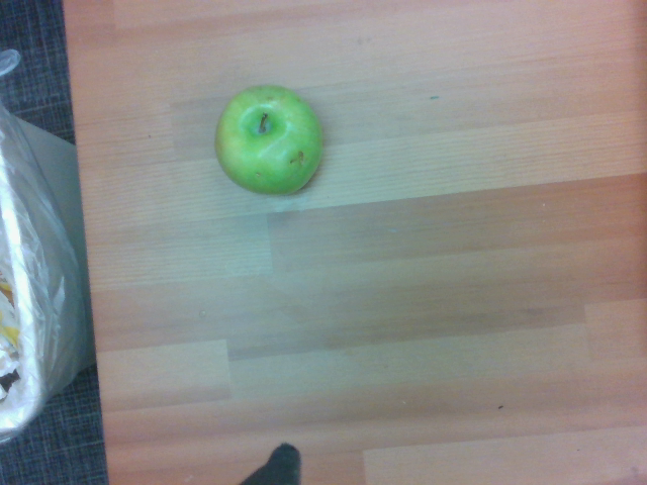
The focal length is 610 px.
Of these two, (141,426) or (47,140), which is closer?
(141,426)

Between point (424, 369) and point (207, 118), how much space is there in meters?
0.23

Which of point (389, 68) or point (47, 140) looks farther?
point (47, 140)

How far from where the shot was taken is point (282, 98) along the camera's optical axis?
389 millimetres

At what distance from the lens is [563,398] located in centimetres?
42.2

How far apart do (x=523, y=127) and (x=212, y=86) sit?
220 millimetres

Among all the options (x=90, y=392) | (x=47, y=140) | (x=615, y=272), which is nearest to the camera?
(x=615, y=272)

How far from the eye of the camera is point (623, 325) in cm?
42.2

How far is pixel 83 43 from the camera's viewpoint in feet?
1.45

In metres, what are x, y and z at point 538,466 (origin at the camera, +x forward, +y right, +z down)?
(0.420, 0.145, 0.156)

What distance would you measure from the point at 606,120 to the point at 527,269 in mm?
116

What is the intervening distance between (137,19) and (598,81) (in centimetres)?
32.6

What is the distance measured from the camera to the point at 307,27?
0.43 metres

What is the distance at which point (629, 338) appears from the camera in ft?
1.38

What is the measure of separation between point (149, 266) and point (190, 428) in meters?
0.12

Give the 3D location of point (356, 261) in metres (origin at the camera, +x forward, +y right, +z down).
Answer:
(0.430, 0.022, 0.017)

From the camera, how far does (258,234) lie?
0.43 meters

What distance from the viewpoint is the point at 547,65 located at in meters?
0.43

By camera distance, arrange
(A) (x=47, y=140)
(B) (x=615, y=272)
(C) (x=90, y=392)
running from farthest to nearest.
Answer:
(C) (x=90, y=392), (A) (x=47, y=140), (B) (x=615, y=272)

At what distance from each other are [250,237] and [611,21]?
0.964 ft

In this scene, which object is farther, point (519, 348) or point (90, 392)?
point (90, 392)

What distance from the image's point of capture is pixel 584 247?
42.5 centimetres

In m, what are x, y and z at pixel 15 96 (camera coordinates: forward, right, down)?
(1.016, -0.507, -0.230)
